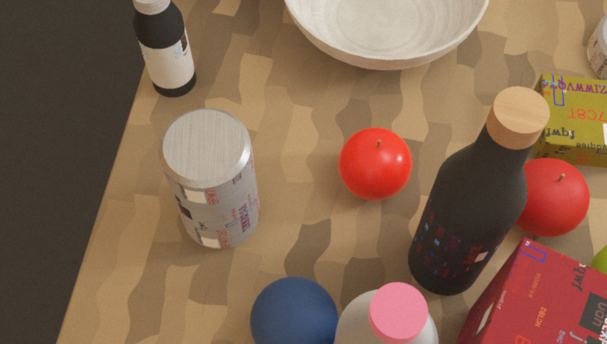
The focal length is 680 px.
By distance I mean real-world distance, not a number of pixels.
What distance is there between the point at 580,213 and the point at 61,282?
969 mm

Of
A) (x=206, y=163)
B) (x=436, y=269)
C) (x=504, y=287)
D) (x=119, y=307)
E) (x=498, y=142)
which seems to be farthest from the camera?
(x=119, y=307)

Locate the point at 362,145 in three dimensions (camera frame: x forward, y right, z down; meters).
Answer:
(0.558, 0.048, -0.022)

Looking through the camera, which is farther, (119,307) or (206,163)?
(119,307)

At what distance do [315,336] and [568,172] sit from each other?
0.241m

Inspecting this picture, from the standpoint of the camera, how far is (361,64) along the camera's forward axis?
1.987 ft

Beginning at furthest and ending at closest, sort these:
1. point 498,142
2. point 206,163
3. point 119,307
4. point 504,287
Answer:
point 119,307
point 206,163
point 504,287
point 498,142

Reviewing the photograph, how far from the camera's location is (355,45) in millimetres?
670

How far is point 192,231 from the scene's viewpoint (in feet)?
1.819

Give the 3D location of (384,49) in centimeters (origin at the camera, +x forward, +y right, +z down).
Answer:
(66.9, 8.0, -12.0)

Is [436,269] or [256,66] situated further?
[256,66]

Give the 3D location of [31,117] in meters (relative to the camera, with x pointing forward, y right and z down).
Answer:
(1.396, -0.558, -0.111)

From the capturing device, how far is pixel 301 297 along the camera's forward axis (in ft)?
1.603

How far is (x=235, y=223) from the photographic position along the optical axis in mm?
535

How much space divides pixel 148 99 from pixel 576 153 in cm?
39.3

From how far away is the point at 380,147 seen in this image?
555mm

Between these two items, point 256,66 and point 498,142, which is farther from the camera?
point 256,66

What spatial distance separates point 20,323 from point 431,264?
926mm

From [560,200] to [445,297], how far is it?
0.389ft

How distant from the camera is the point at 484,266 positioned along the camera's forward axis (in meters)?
0.514

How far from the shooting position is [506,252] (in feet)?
1.882

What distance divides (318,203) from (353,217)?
3.2 cm

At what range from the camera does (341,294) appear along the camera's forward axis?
1.826 ft
